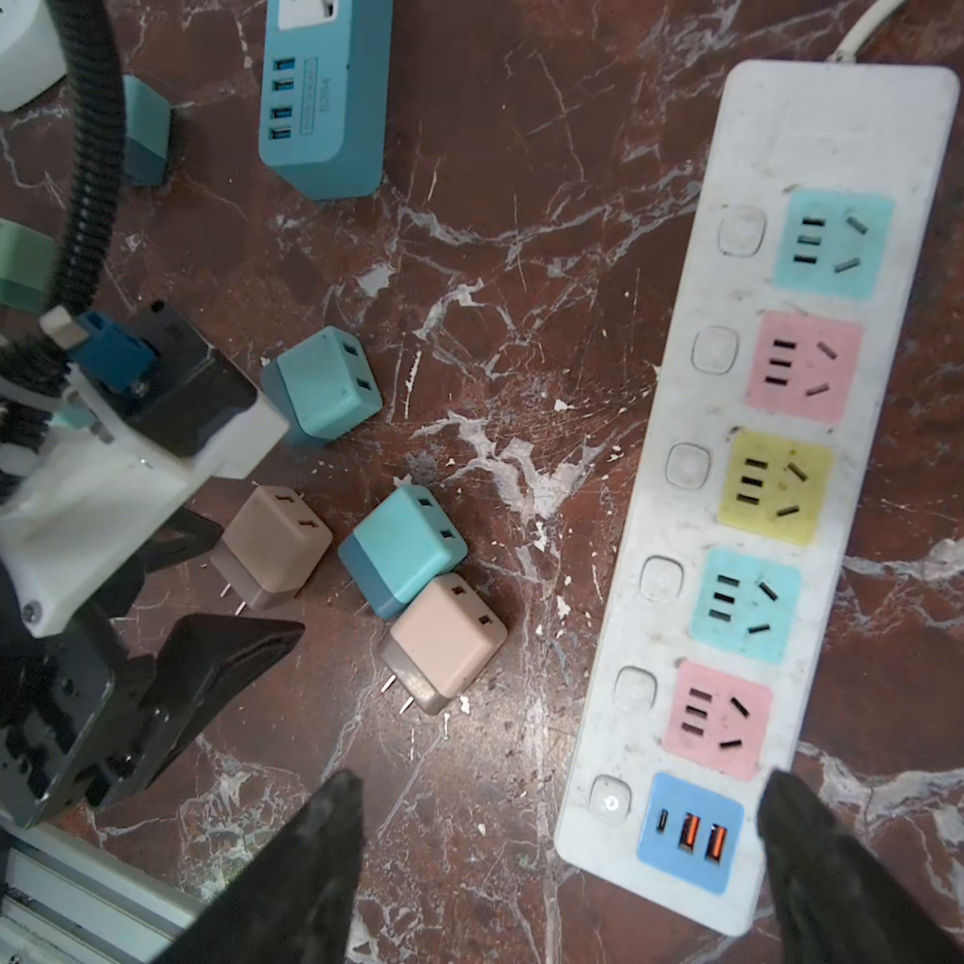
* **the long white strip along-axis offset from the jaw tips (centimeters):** 11.4
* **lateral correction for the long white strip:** right
